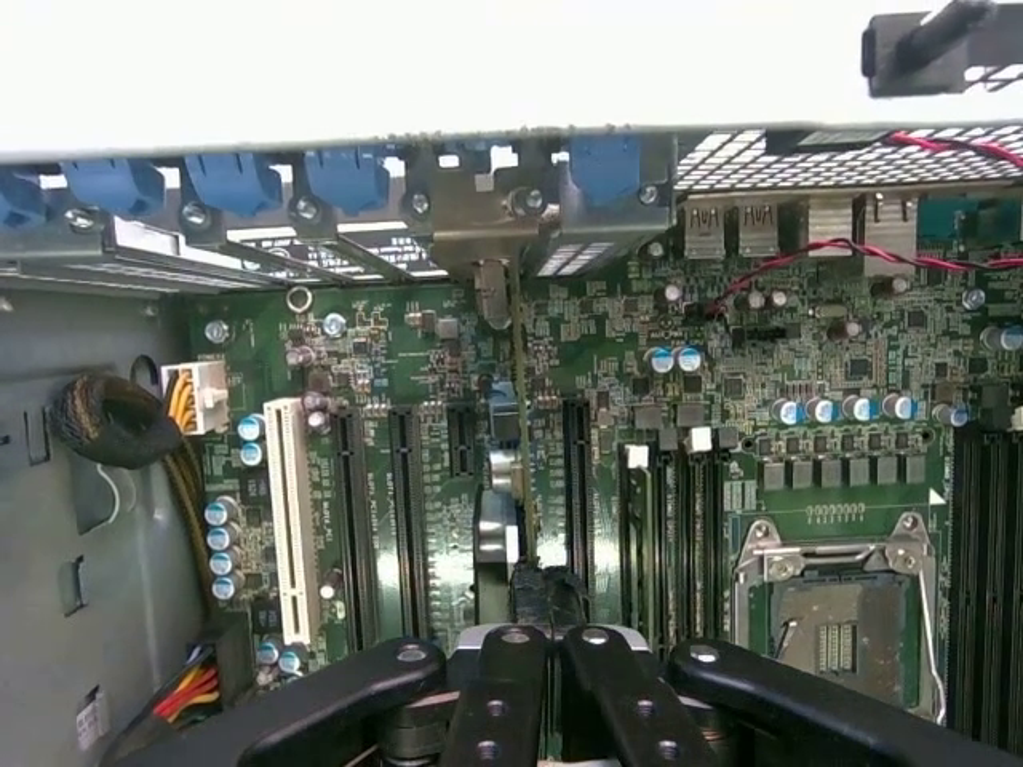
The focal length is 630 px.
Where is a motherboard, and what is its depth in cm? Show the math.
Position in the image: (697, 435)
Edge pixels: (227, 431), (952, 466)
Size in pixels = √((952 - 227)² + (466 - 431)²) = 726 px
Physical size ≈ 26.5 cm
Depth = focal length × physical size / size in pixels = 630 × 26.5 / 726 = 23.0 cm
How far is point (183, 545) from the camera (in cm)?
22.2
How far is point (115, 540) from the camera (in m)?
0.19
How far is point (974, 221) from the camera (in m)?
0.22
